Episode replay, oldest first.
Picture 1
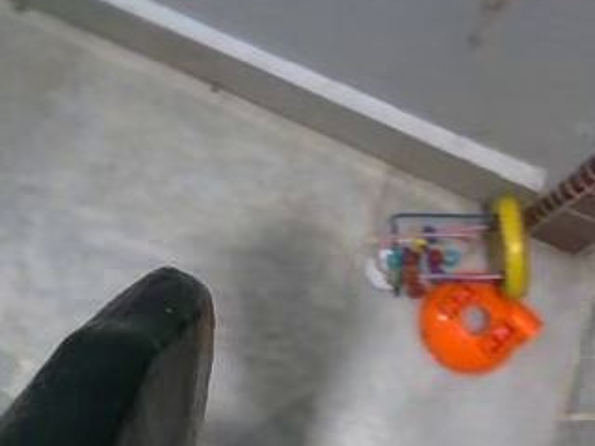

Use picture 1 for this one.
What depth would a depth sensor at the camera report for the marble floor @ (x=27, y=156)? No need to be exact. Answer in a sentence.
The estimated depth of the marble floor @ (x=27, y=156) from the camera is 28 inches.
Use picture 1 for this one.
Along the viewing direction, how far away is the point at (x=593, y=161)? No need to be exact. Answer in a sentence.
The camera is separated from the point at (x=593, y=161) by 21 inches.
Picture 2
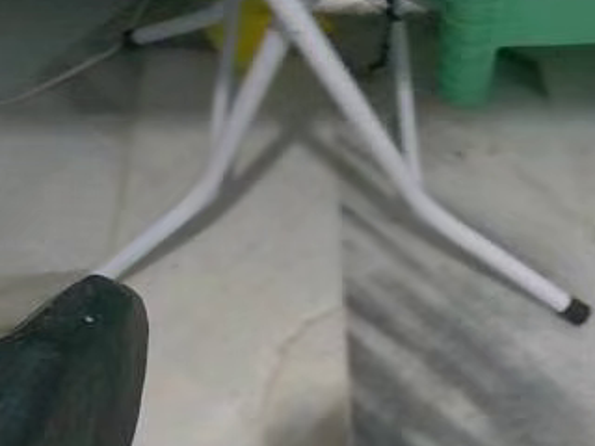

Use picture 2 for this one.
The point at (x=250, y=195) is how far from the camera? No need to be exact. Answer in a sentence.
The camera is separated from the point at (x=250, y=195) by 40 inches.
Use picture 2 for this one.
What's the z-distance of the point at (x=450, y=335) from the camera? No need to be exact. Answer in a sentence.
The point at (x=450, y=335) has a depth from the camera of 34 inches.
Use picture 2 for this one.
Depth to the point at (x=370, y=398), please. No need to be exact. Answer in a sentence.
The estimated depth of the point at (x=370, y=398) from the camera is 32 inches.
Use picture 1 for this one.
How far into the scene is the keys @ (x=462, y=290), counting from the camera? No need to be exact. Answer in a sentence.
The keys @ (x=462, y=290) has a depth from the camera of 26 inches.
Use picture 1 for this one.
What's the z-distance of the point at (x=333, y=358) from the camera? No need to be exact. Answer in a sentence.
The z-distance from the camera to the point at (x=333, y=358) is 26 inches.
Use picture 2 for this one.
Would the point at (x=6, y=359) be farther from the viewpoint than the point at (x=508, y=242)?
No
